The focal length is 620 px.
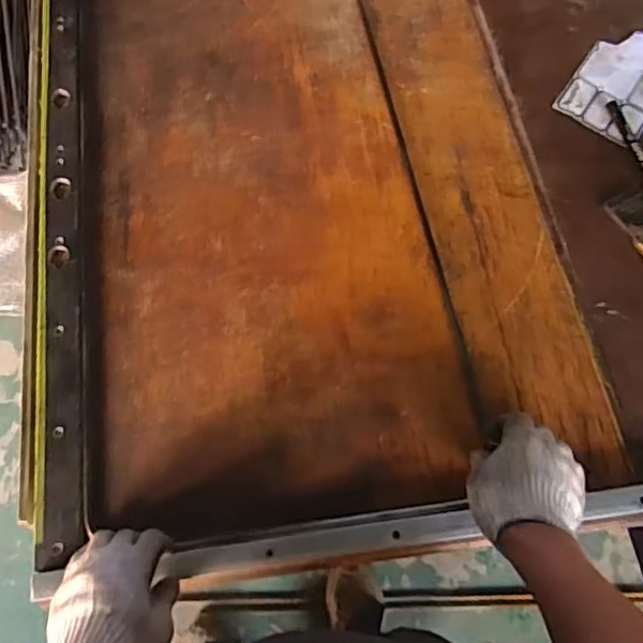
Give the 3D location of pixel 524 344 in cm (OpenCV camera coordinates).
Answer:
(23.7, 2.4, 76.1)

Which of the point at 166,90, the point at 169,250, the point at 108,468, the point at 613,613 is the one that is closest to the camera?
the point at 613,613

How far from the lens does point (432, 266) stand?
0.79m

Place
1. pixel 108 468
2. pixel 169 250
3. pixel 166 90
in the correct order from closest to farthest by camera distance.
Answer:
pixel 108 468 → pixel 169 250 → pixel 166 90

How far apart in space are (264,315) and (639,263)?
1.545ft

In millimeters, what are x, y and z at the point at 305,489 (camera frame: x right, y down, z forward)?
(-19, 181, 702)

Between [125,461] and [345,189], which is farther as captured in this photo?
[345,189]

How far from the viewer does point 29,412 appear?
689 mm

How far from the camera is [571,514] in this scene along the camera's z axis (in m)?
0.61

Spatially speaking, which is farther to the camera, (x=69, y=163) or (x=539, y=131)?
(x=539, y=131)

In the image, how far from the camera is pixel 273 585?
135.6 cm

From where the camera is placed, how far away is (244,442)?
0.71 metres

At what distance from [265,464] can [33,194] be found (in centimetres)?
45.7

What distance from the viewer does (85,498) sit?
2.191ft

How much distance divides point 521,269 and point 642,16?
509 mm

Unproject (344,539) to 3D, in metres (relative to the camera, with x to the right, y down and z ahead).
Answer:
(0.021, 0.225, 0.677)

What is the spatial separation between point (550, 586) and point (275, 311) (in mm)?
393

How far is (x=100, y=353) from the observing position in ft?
2.37

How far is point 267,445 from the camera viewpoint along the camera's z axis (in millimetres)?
711

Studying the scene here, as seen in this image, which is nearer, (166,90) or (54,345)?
(54,345)

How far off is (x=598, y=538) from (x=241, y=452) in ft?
3.29

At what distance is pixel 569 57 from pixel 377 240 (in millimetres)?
432

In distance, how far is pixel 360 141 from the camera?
2.770 ft
